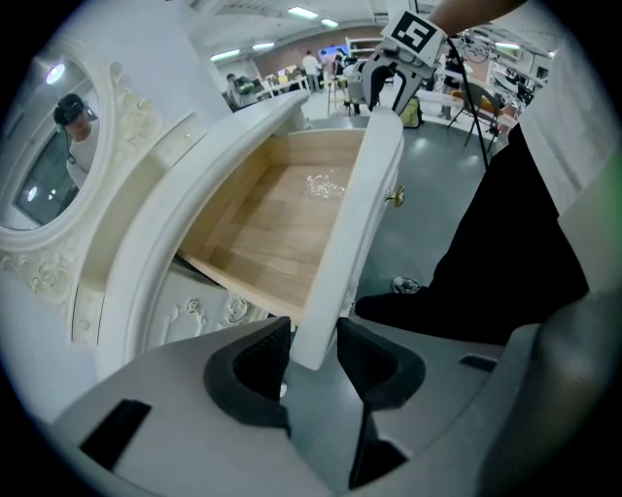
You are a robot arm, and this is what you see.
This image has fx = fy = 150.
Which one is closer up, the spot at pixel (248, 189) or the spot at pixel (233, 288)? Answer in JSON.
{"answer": "spot at pixel (233, 288)"}
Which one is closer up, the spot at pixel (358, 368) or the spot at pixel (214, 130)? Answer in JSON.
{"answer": "spot at pixel (358, 368)"}
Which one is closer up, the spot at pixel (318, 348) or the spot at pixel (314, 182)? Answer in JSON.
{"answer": "spot at pixel (318, 348)"}
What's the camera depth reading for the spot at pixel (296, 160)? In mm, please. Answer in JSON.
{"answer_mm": 318}
